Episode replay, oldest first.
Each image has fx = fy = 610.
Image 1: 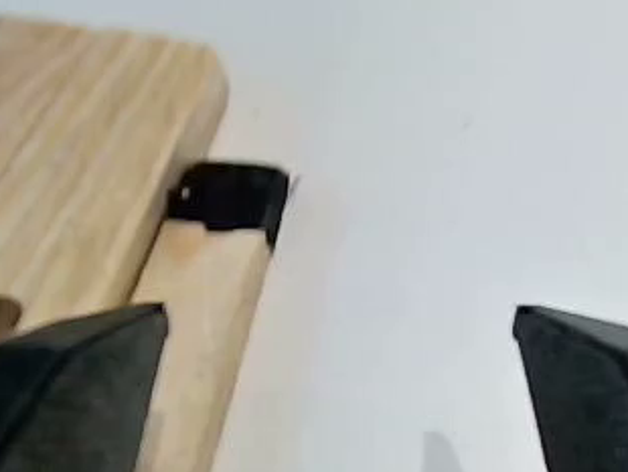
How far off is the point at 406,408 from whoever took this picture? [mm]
about 121 mm
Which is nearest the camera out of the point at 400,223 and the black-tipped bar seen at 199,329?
the black-tipped bar seen at 199,329
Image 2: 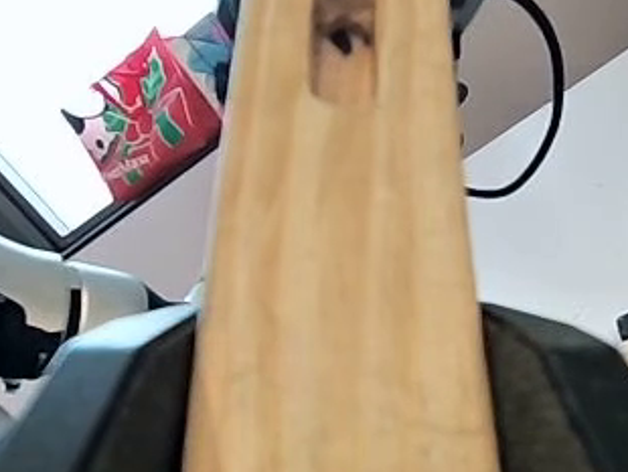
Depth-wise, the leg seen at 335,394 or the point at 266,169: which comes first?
the leg seen at 335,394
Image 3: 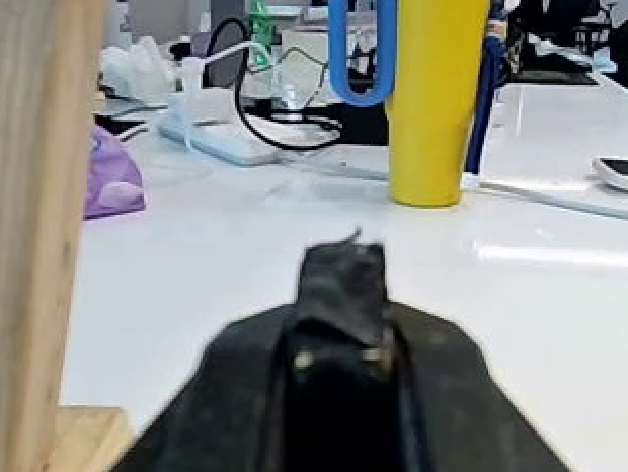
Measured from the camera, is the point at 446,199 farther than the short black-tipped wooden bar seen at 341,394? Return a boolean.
true
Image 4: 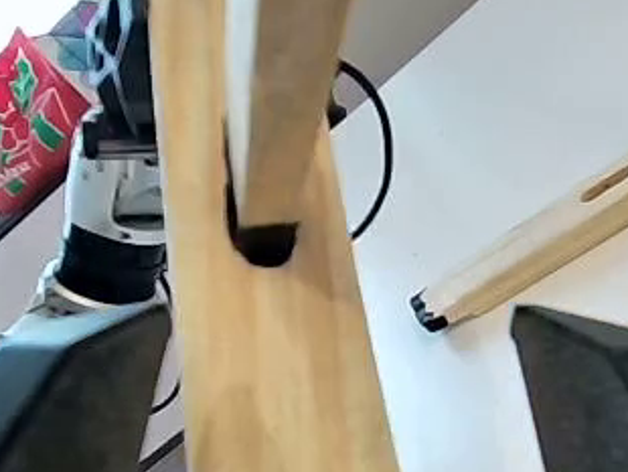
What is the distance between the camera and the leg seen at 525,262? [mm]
about 350 mm
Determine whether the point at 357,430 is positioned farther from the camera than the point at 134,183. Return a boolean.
false
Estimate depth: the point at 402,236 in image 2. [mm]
about 91 mm
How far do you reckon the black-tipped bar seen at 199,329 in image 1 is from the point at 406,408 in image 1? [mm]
about 46 mm
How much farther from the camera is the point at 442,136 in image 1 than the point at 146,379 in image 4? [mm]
84 mm
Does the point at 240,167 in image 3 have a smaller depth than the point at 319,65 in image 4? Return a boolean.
false
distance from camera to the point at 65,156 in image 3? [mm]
about 151 mm
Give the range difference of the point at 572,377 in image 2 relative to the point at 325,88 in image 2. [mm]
about -41 mm
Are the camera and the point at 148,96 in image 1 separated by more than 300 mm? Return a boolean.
false
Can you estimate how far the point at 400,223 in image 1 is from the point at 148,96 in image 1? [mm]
about 69 mm
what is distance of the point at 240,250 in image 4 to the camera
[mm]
about 106 mm
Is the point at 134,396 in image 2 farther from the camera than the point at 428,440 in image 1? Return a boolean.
false
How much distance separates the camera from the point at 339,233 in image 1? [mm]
about 151 mm
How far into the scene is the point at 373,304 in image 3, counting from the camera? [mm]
about 80 mm
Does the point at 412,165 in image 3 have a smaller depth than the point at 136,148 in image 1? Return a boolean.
false
